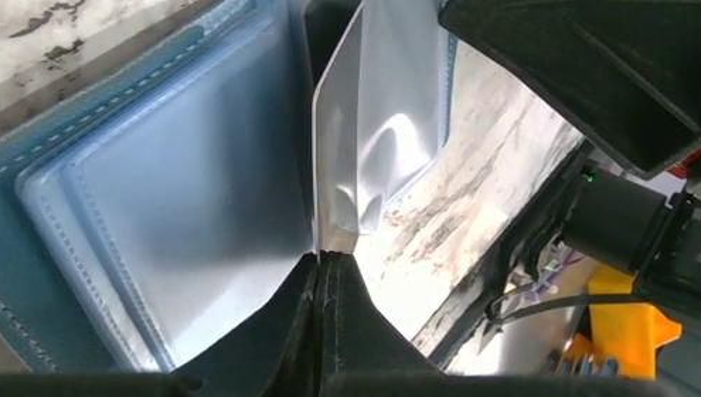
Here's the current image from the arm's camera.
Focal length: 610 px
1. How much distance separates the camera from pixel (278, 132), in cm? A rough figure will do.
15
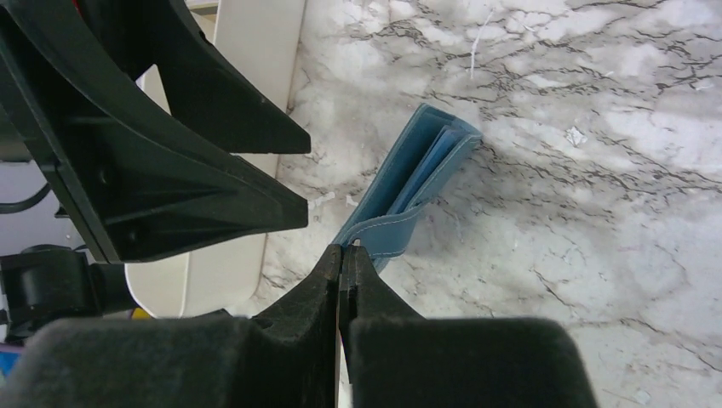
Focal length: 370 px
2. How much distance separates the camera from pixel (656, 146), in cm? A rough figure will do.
18
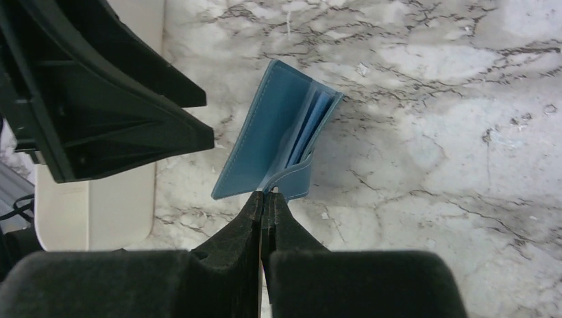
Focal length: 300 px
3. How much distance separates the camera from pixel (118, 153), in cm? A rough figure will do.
17
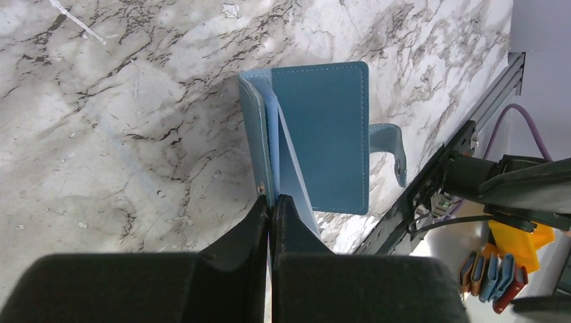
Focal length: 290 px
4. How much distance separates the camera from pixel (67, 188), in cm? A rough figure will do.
14
